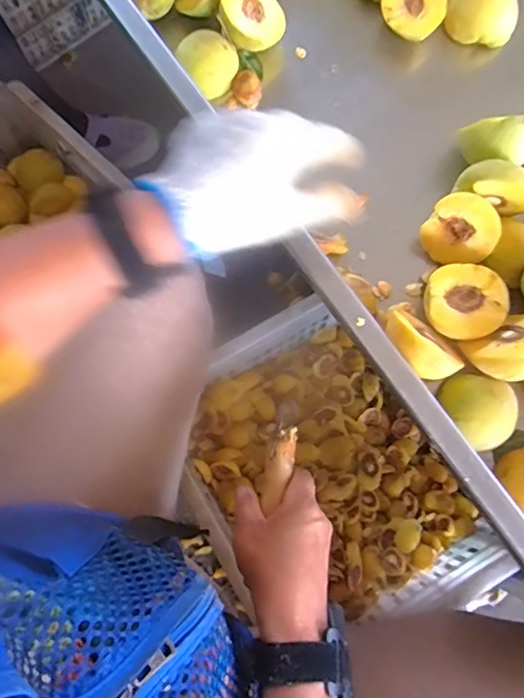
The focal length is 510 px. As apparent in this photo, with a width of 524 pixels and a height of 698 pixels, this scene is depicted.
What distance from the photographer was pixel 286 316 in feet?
1.901

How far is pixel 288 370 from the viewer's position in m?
0.689

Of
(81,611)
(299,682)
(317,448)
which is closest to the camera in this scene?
(81,611)

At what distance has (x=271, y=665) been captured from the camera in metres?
0.302

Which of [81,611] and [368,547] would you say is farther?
[368,547]

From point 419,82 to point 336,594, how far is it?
563 millimetres

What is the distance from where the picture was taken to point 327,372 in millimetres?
706

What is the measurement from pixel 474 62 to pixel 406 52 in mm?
68

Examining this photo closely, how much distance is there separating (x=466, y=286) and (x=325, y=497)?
314 mm

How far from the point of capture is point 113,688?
227 mm

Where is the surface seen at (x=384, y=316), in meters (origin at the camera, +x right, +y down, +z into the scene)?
(0.108, -0.028, 0.453)

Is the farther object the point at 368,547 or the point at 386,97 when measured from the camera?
the point at 368,547

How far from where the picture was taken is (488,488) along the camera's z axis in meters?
0.365

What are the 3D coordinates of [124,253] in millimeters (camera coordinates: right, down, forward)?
(-77, -53, 286)

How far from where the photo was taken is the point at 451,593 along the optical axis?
52.4 centimetres

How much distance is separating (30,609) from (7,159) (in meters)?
0.703

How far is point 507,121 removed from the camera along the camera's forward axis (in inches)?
17.04

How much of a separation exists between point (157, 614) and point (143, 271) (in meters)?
0.187

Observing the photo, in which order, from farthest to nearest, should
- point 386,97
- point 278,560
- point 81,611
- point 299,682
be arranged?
point 386,97, point 278,560, point 299,682, point 81,611

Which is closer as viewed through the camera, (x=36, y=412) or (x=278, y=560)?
(x=278, y=560)

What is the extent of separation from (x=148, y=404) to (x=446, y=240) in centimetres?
28.9

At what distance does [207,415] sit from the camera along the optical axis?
0.618 meters

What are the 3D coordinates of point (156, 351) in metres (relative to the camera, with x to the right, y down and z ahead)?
(-0.085, 0.002, 0.413)
